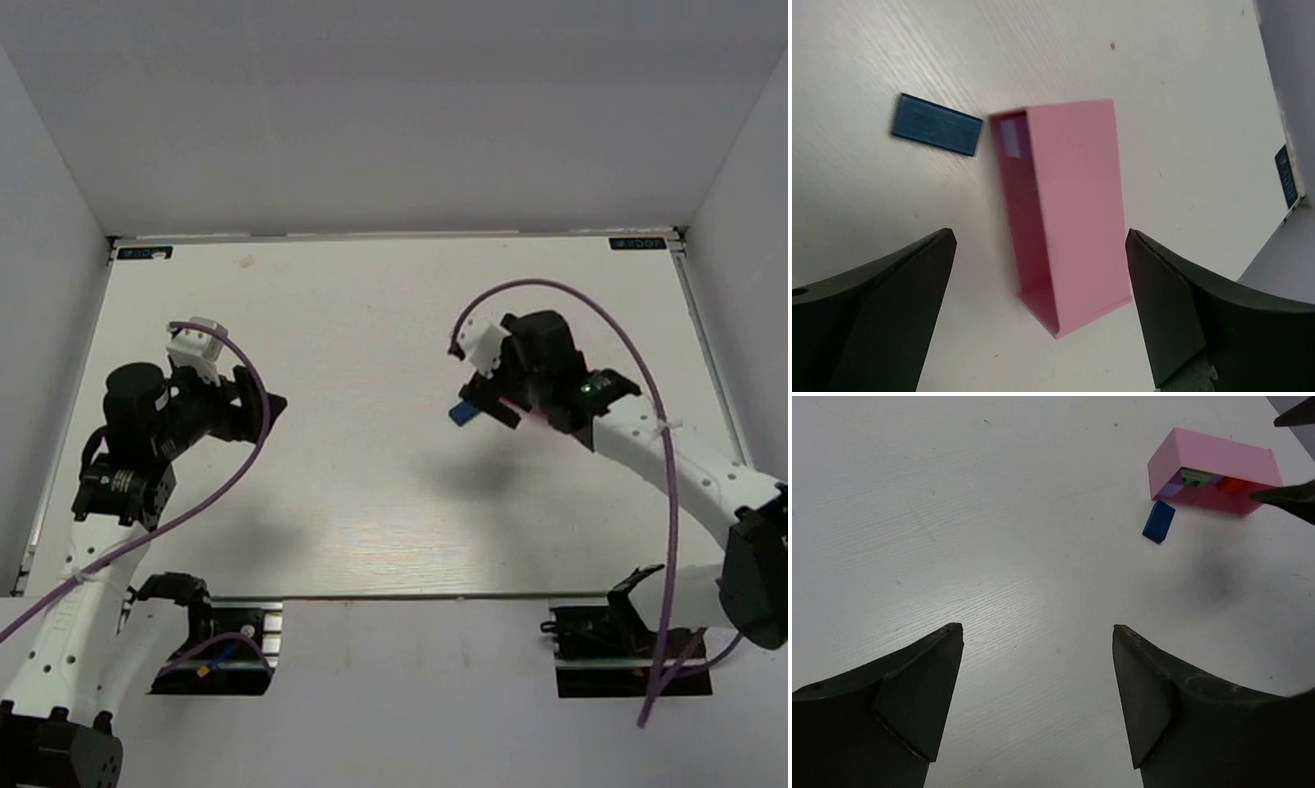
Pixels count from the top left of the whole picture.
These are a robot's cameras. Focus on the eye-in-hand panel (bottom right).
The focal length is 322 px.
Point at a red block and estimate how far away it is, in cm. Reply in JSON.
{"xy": [1233, 484], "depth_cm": 47.0}
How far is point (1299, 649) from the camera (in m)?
0.46
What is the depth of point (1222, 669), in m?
0.42
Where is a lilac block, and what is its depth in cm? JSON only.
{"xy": [1169, 486], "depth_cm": 45.3}
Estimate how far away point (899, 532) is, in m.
0.36
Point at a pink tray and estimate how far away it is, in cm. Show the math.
Location: (1213, 459)
Edges: (1207, 510), (1221, 438)
Size in pixels = sqrt((1221 - 1207)^2 + (510 - 438)^2) = 73 px
Physical size: about 10.1 cm
Distance = focal length * physical size / size in pixels = 322 * 10.1 / 73 = 44.6 cm
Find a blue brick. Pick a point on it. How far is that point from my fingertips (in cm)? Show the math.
Where the fingertips would meet: pixel (1035, 631), depth: about 14.9 cm
Blue brick: pixel (1158, 522), depth: about 44.9 cm
Ahead = object depth - fingertip depth = 44.9 - 14.9 = 30.0 cm
Right of the fingertips: about 16.3 cm
Down from the fingertips: about -11.9 cm
Total distance = sqrt(ahead^2 + right^2 + down^2) = sqrt(30.0^2 + 16.3^2 + (-11.9)^2) = 36.2 cm
